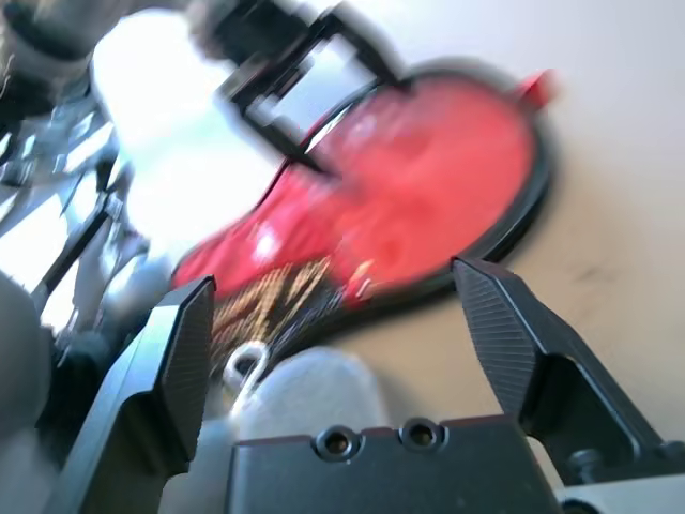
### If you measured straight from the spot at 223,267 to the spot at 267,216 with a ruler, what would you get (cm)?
5.2

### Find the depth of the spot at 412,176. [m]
0.299

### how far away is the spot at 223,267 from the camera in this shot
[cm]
32.9

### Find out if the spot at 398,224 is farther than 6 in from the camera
Yes

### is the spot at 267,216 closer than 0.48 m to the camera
Yes

